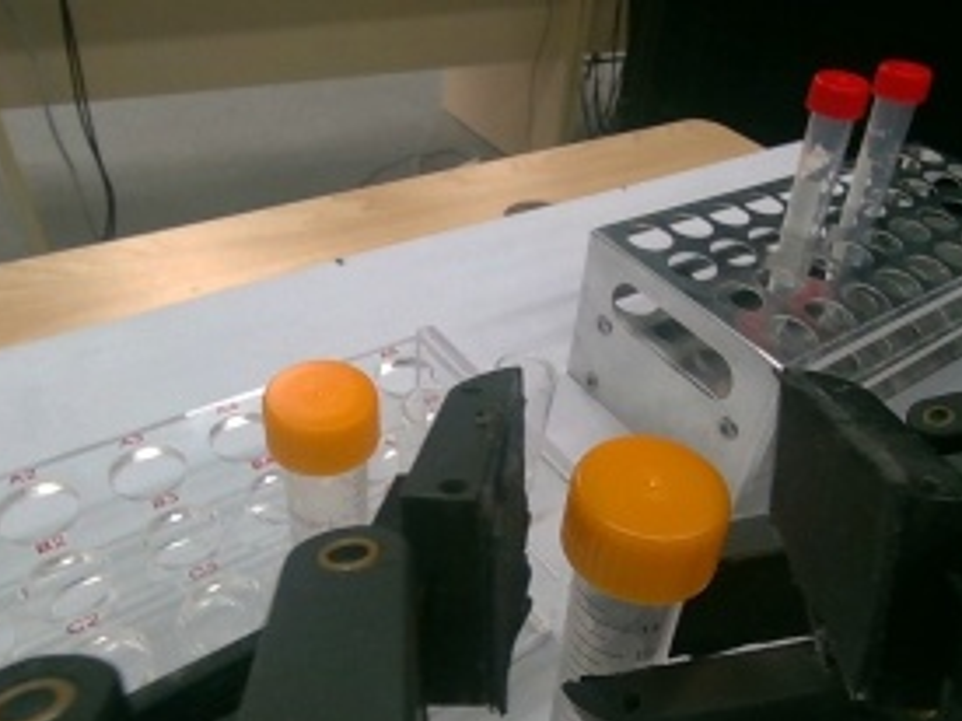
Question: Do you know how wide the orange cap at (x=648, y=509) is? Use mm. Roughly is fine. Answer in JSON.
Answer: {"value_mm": 20}

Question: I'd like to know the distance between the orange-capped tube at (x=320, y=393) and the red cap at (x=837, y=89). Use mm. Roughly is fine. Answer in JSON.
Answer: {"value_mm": 230}

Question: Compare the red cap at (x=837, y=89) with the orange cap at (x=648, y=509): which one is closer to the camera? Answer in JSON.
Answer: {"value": "orange cap"}

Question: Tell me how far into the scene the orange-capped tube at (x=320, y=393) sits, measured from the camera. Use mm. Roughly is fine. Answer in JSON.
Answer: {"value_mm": 139}

